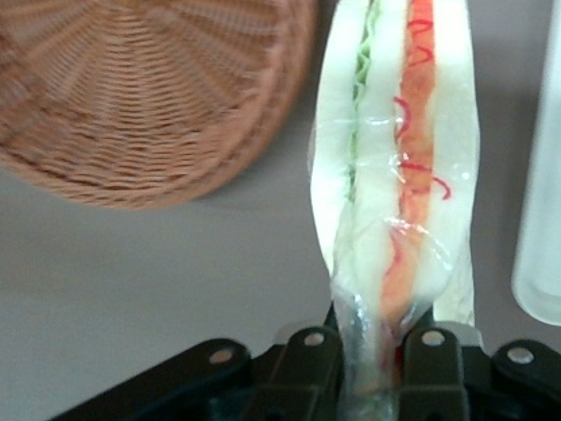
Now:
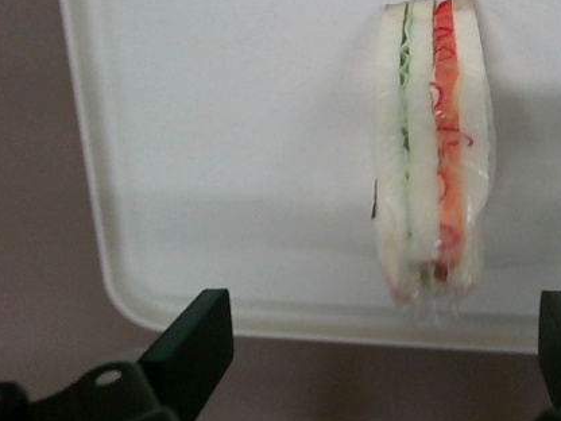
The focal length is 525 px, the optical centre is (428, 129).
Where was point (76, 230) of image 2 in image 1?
[484, 233]
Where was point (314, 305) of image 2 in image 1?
out of view
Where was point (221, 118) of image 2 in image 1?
out of view
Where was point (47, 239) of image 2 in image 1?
hidden
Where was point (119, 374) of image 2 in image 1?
on the gripper
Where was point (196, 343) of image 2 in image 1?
on the gripper
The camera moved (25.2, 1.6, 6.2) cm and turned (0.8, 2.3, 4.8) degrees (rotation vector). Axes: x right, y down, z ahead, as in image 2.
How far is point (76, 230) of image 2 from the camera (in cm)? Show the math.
In image 1: (484, 233)
Lens distortion: small
With the camera's turn undone = (484, 233) rotated by (-0.8, -2.3, -4.8) degrees = (472, 236)
Shift in x = 472 - 76 = 396 px
Pixels from centre = 472 - 428 = 44 px
Depth = (focal length · move right - pixels from centre · move ahead) / shift = (525 · 25.2 - 44 · 6.2) / 396 = (13230 - 272.8) / 396 = 12957.2 / 396 = 32.7 cm
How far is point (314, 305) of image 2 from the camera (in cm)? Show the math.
In image 1: out of view, so can't triangulate
Depth ≈ 32.6 cm
